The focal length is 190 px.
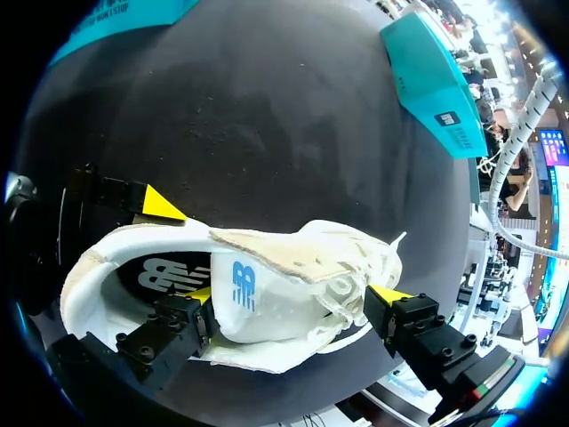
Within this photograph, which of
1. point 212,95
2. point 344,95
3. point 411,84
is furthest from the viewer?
point 411,84

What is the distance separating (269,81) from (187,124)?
10.3 cm

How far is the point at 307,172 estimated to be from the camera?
0.195 m

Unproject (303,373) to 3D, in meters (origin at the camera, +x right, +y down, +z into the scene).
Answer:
(0.009, 0.229, 0.208)

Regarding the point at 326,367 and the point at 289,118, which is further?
the point at 326,367

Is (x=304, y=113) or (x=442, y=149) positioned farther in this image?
(x=442, y=149)

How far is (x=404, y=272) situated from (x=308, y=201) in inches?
9.33

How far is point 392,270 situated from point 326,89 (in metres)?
0.232

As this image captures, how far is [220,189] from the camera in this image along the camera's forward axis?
6.15 inches

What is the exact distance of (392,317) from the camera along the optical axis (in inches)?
2.81

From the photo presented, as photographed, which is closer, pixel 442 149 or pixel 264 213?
pixel 264 213

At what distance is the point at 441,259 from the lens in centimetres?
39.0

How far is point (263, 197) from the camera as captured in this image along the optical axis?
0.175m

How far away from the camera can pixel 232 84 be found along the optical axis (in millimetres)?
151

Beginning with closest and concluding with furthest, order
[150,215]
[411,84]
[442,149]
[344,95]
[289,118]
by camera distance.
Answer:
1. [150,215]
2. [289,118]
3. [344,95]
4. [411,84]
5. [442,149]

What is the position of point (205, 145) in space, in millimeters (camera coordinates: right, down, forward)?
(-84, -67, 147)

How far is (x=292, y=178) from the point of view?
18.8 cm

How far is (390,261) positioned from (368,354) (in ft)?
0.822

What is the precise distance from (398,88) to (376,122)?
14.9 cm

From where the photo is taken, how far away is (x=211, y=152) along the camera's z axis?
15.0cm

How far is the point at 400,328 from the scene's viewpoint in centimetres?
6.3

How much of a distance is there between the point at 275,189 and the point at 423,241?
0.327m

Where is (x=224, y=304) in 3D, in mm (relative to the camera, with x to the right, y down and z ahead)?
(-39, 47, 88)
